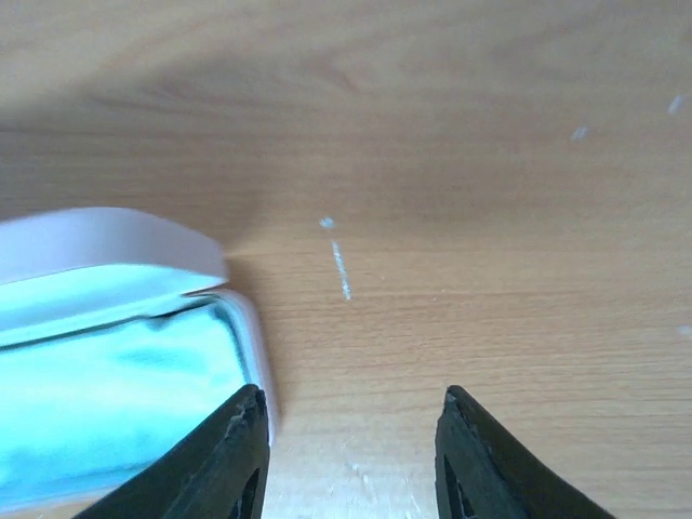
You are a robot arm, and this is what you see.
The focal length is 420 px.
Operator: Is distance camera to the spot at (x=356, y=204) smaller than 40 cm? (Y/N)
Robot: Y
Operator: depth from camera for the spot at (x=265, y=503)
Use centimeters. Round it.
Robot: 17
Operator: How long would a straight line from the spot at (x=628, y=17) to the spot at (x=561, y=455) be in centimeters? Round it.
Robot: 17
Operator: Tell me the distance between the camera and the spot at (x=628, y=360). Use centimeters. Round it.
Robot: 16
Operator: Let me know the depth of the spot at (x=107, y=416). Use centimeters. Round it.
Robot: 17
Operator: The spot at (x=561, y=455) is how far from the camera in centimeters? Round it.
Robot: 16
Operator: How far from the camera would you say the spot at (x=628, y=17) is in centimeters? Round it.
Robot: 16
